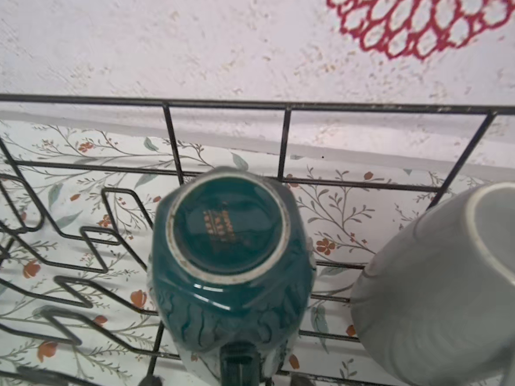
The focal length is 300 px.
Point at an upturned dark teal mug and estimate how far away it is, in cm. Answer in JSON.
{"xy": [227, 288], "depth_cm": 10.1}
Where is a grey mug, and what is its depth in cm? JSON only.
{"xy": [469, 296], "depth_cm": 11.9}
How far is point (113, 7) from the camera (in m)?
0.28
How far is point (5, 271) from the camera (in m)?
0.27
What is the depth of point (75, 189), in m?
0.31
